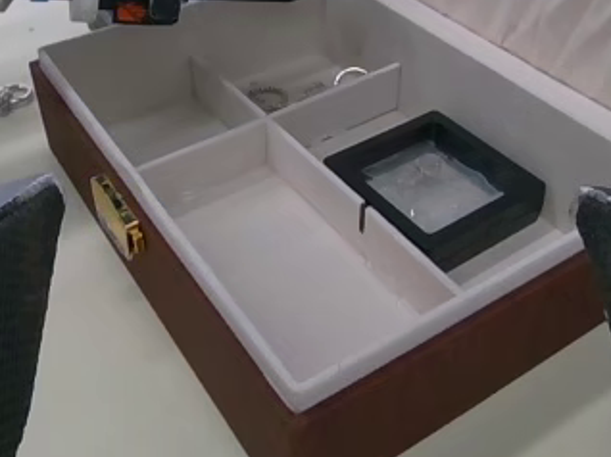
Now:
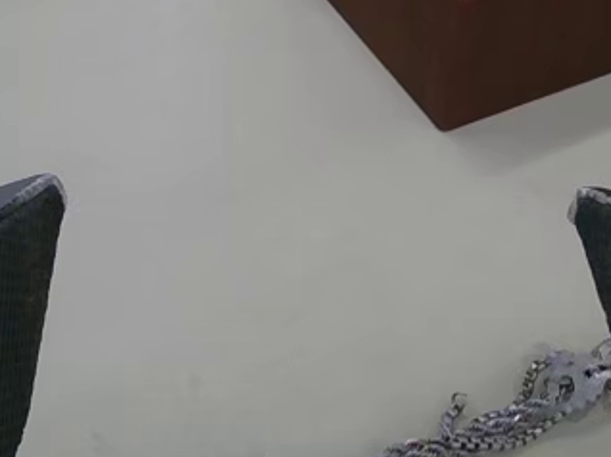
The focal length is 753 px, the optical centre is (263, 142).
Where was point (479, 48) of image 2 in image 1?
[316, 455]
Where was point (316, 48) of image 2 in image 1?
[162, 411]
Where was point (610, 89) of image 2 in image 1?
[452, 442]
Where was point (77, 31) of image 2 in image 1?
out of view
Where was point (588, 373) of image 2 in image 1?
out of view
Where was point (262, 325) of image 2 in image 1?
out of view
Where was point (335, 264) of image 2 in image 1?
out of view
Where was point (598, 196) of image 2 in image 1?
on the gripper
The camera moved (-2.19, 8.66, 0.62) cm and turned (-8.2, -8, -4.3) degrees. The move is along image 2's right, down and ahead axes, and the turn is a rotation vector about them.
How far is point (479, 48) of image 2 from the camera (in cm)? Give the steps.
Same point in image 1: (316, 455)
Lens distortion: small
With the camera's turn undone = (316, 455) rotated by (8.2, 8, 4.3) degrees = (399, 346)
Shift in y = 346 - 48 = 298 px
Pixels from centre = 346 - 142 = 204 px
Depth = (focal length * move down - pixels from centre * move ahead) / shift = (753 * 8.66 - 204 * 0.62) / 298 = (6520.98 - 126.48) / 298 = 6394.5 / 298 = 21.5 cm
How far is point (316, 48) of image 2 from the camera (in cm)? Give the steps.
Same point in image 1: (162, 411)
Lens distortion: small
With the camera's turn undone = (162, 411) rotated by (8.2, 8, 4.3) degrees = (255, 289)
Shift in y = 289 - 48 = 241 px
Pixels from centre = 289 - 142 = 147 px
Depth = (focal length * move down - pixels from centre * move ahead) / shift = (753 * 8.66 - 147 * 0.62) / 241 = (6520.98 - 91.14) / 241 = 6429.84 / 241 = 26.7 cm
